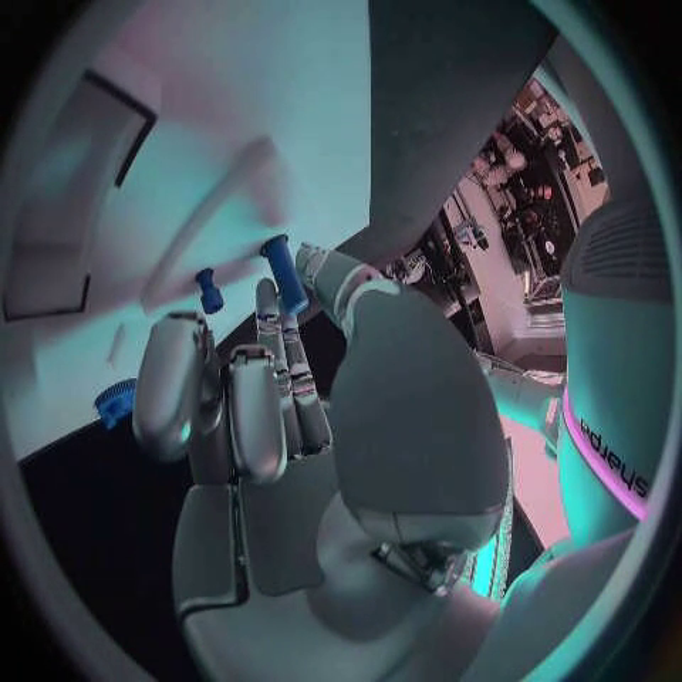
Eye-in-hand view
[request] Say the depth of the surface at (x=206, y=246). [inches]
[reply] 3.3
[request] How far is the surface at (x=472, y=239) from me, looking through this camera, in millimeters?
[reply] 1195
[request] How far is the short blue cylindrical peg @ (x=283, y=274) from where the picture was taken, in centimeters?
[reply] 11.6
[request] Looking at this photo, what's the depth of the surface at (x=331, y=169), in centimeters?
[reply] 9.8
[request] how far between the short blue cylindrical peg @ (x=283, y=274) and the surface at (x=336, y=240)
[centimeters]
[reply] 10.6
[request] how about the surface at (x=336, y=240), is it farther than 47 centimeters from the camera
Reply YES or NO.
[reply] NO
